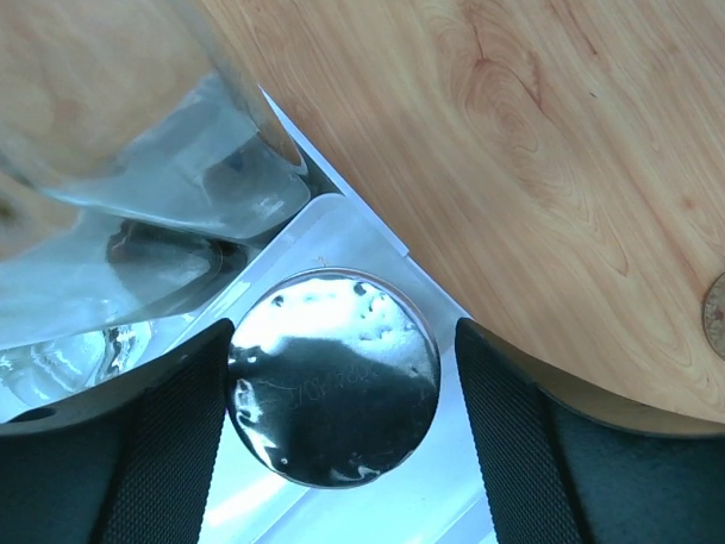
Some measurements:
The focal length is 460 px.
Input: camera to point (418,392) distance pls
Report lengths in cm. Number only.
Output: 11.6
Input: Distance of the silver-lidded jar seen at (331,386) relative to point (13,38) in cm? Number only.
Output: 9.3
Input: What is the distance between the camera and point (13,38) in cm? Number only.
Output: 7.0
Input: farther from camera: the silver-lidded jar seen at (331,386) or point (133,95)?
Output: silver-lidded jar seen at (331,386)
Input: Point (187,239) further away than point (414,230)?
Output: no
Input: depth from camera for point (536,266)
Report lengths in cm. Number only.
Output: 26.9
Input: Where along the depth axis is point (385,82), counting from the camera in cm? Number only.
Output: 27.5
